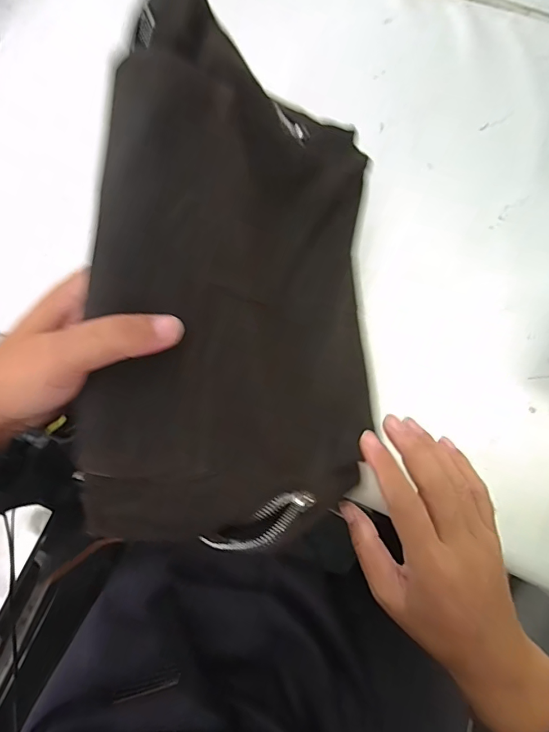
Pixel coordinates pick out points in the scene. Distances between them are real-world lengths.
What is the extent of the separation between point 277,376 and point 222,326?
60mm

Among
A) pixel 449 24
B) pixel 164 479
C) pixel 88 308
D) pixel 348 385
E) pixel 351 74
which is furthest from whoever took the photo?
pixel 449 24

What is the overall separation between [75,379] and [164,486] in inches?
3.20

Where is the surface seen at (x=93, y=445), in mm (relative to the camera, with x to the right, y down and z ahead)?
(-101, 43, 227)

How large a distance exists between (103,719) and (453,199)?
1.999 feet

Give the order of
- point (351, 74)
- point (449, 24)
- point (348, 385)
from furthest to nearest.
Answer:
point (449, 24), point (351, 74), point (348, 385)

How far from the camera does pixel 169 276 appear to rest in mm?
233

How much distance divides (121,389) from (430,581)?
0.22 m

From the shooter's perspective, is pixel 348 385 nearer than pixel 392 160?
Yes

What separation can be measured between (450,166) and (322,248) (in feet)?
0.82

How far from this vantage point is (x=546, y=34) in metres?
0.57

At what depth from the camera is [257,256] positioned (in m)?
0.27

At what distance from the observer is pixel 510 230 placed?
1.595ft

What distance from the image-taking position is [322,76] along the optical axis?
500mm

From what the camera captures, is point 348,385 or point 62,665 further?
point 62,665

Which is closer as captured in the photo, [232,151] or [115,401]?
[115,401]

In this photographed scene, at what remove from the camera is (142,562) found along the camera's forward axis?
0.45 metres

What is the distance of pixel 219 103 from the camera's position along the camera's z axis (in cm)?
24.1

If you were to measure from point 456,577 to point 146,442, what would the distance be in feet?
0.69

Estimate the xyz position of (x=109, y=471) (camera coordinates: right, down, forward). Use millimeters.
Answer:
(-94, 59, 233)

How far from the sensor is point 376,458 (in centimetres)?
30.4

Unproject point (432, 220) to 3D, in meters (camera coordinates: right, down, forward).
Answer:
(0.153, -0.147, 0.481)

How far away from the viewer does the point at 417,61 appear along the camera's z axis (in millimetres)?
533
